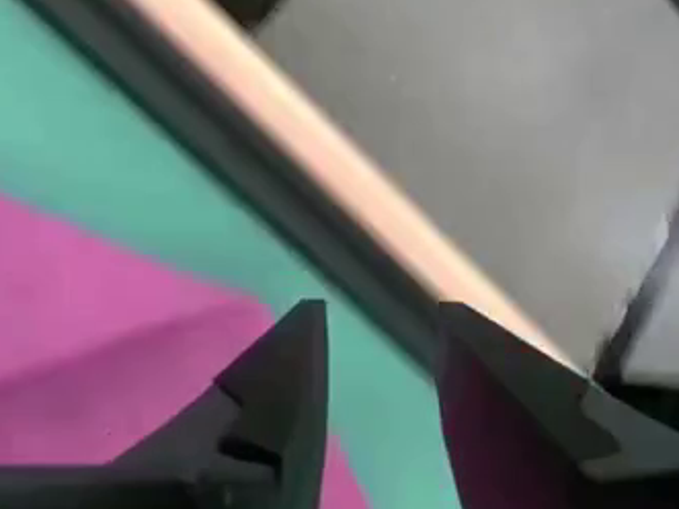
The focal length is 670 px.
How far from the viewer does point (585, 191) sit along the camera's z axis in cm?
135.1

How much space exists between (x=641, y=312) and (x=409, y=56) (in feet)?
2.34

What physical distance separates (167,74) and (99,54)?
2.2 centimetres

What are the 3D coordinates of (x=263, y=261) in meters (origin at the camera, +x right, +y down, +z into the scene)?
(-0.025, 0.002, 0.222)

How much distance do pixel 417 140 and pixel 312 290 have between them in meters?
0.99

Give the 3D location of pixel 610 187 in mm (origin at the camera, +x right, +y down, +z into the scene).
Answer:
(554, -138, 1379)

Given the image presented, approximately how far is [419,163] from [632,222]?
521 mm

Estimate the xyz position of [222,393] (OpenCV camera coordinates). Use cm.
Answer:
(-1.3, 1.5, 7.3)

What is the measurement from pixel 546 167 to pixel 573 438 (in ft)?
4.33

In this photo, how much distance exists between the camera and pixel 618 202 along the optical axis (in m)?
1.39

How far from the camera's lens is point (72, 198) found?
19.8cm

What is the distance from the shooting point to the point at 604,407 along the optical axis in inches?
2.80

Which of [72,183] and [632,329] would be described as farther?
[632,329]

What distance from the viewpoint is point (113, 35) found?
196 mm

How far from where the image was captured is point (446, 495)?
0.801ft

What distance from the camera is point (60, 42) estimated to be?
0.20 meters

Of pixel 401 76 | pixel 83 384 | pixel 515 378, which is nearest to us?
pixel 515 378

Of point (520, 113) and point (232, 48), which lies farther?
point (520, 113)

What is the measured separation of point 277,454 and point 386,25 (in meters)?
1.20

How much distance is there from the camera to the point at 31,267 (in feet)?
0.63

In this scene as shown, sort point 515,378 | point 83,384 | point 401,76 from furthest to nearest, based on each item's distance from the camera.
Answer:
point 401,76, point 83,384, point 515,378

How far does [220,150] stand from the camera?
0.684 feet
